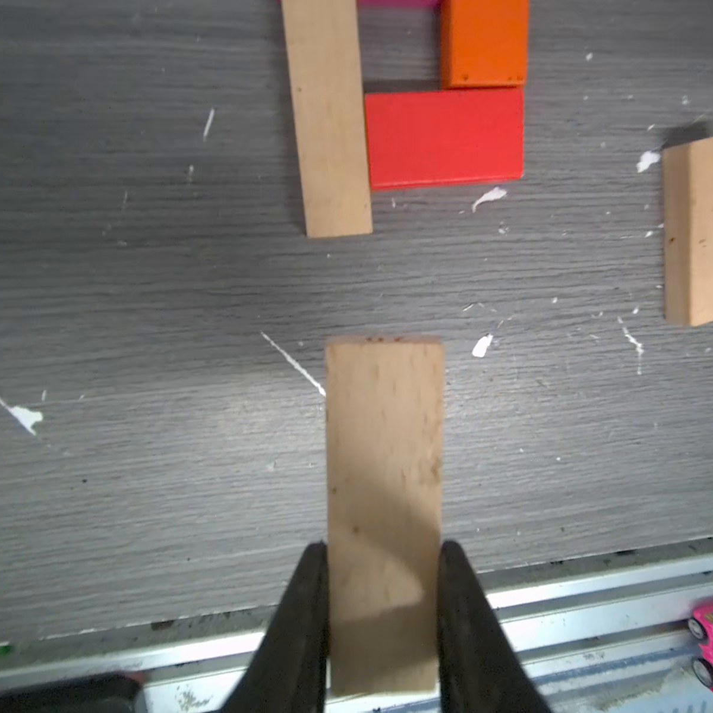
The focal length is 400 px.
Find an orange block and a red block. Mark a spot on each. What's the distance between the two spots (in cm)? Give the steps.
Orange block: pixel (480, 25), depth ≈ 14.2 cm
Red block: pixel (441, 137), depth ≈ 14.7 cm
Gap across the image ≈ 3.7 cm
Depth gap = 14.7 - 14.2 = 0.5 cm
Total distance = √(gap across the image² + depth gap²) = √(3.7² + 0.5²) = 3.7 cm
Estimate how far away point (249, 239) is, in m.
0.156
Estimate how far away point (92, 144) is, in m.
0.141
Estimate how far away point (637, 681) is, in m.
0.240
